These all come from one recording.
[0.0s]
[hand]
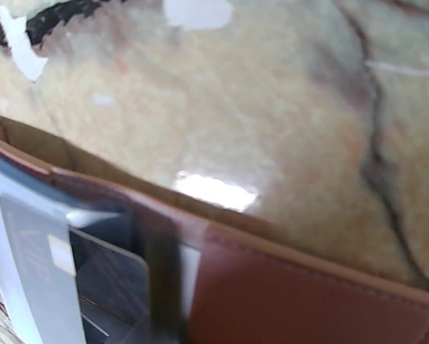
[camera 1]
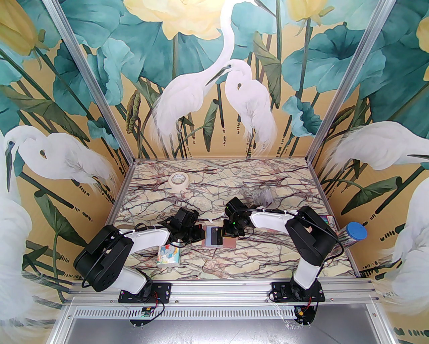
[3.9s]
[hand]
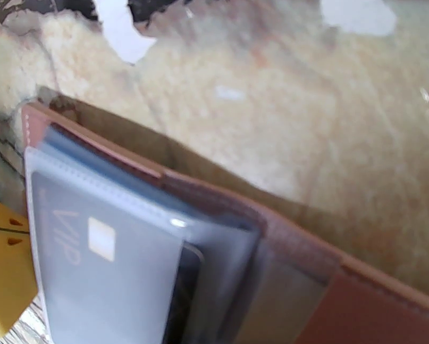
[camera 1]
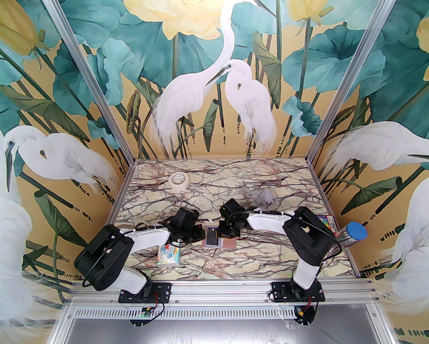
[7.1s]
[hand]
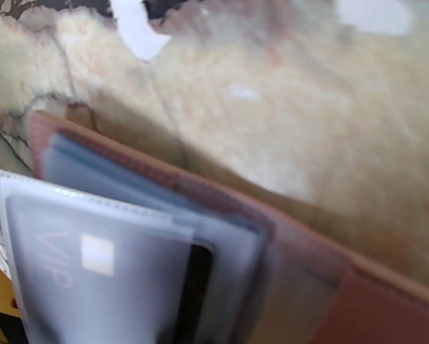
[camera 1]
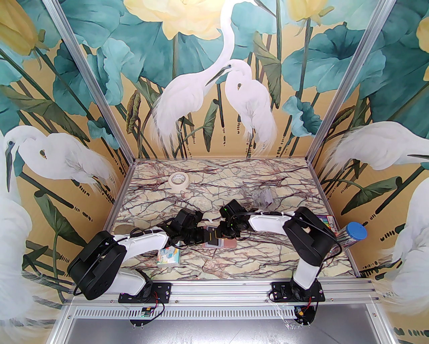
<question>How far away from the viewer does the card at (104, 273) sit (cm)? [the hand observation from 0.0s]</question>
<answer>8.3 cm</answer>
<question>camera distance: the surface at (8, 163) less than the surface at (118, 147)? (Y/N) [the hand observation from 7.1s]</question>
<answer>N</answer>
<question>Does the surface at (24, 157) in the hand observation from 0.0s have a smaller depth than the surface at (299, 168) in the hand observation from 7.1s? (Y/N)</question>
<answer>N</answer>
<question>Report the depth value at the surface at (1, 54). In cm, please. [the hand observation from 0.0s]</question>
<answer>9.2 cm</answer>
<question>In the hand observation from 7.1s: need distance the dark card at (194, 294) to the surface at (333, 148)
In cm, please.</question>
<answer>4.6 cm</answer>
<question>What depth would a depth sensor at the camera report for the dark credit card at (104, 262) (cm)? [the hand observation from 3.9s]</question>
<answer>9.1 cm</answer>
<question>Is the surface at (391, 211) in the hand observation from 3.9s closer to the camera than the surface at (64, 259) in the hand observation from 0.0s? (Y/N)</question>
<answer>Y</answer>
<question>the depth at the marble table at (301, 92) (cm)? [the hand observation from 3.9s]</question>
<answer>6.6 cm</answer>
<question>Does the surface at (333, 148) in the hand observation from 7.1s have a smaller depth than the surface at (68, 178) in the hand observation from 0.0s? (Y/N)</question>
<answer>Y</answer>
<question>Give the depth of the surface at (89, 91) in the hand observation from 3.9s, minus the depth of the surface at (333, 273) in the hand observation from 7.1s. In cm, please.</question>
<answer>2.6 cm</answer>
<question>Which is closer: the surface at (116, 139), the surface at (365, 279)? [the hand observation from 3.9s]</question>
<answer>the surface at (365, 279)</answer>
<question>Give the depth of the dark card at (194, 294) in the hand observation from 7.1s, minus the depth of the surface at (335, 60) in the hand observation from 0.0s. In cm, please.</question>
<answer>2.6 cm</answer>
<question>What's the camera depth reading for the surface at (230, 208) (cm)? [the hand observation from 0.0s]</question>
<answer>7.5 cm</answer>
